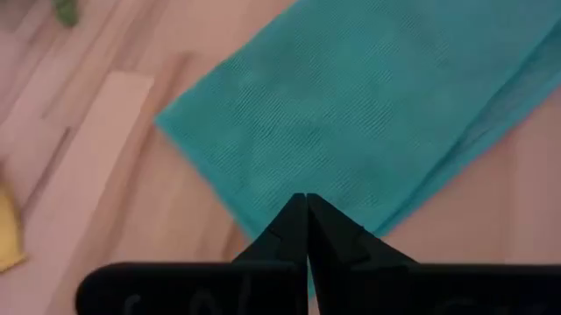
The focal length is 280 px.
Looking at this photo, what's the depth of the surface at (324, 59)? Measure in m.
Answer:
0.187m
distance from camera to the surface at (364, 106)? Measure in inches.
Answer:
6.8in
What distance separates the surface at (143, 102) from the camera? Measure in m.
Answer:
0.201m
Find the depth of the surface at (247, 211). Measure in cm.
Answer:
16.4cm
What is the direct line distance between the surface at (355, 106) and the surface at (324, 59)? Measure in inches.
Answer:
1.5in
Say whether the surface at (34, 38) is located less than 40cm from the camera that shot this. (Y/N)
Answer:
Y
